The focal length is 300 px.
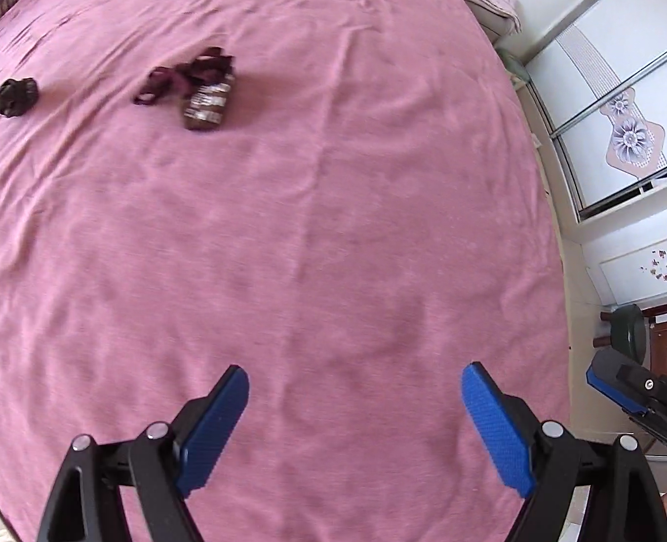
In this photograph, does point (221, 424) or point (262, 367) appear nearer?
point (221, 424)

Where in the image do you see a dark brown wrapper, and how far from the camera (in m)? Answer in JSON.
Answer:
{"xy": [209, 99], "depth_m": 0.240}

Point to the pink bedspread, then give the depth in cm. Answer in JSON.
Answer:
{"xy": [355, 233], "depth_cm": 25.8}

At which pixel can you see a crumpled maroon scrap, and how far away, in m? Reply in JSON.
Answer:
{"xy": [182, 77], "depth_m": 0.229}

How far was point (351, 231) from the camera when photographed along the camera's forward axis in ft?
0.845

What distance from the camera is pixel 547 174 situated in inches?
49.81

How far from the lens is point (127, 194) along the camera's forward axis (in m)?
0.217

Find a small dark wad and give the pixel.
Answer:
[17, 97]

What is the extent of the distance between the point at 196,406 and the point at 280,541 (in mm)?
190

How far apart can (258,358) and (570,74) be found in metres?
1.962

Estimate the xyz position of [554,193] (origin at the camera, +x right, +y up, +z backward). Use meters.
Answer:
(1.126, 0.419, -1.221)

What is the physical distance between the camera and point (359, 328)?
23.6 cm

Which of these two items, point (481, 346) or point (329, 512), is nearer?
point (329, 512)

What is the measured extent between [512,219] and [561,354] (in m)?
0.192

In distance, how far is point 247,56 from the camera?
287 mm

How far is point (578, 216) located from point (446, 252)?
135.7 cm

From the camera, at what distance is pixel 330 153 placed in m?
0.274

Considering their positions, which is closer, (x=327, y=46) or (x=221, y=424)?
(x=221, y=424)

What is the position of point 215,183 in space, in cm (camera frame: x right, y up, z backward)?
(-10.2, 7.6, -24.0)

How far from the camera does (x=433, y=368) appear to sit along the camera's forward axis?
243 millimetres

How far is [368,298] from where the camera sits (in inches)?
9.64
